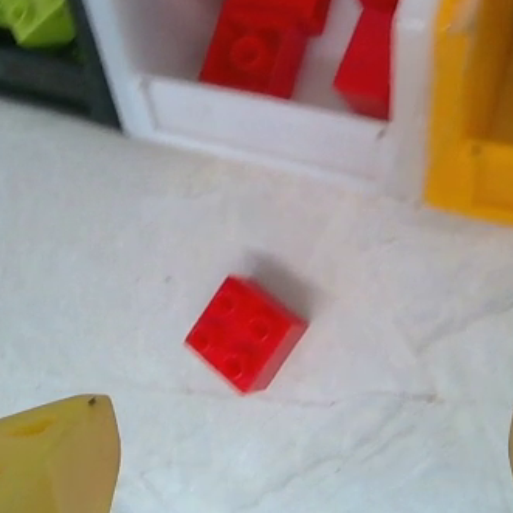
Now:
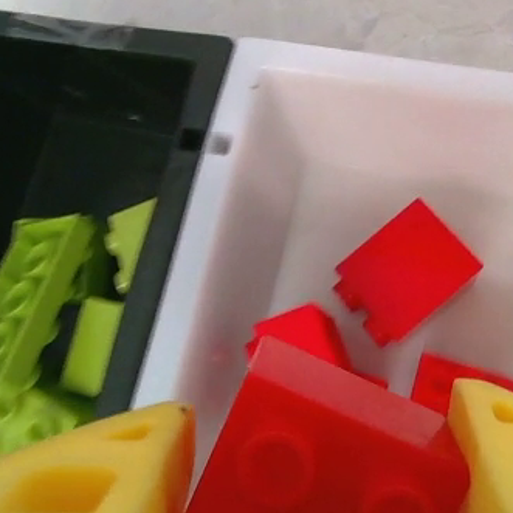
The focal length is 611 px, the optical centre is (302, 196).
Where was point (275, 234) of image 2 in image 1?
out of view
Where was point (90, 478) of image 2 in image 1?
on the gripper
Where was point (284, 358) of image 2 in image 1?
moved
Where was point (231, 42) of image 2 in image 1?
out of view
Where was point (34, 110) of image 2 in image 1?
out of view
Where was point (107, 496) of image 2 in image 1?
on the gripper
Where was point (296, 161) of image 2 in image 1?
out of view
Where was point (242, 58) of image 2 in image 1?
out of view
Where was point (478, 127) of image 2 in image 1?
out of view
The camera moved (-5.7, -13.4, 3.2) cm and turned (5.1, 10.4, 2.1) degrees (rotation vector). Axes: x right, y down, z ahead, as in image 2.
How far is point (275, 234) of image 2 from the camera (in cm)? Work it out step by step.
Same point in image 1: out of view, so can't triangulate
Depth ≈ 24.1 cm
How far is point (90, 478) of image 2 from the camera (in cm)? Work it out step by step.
Same point in image 1: it moves with the camera, so can't triangulate
Depth ≈ 6.9 cm
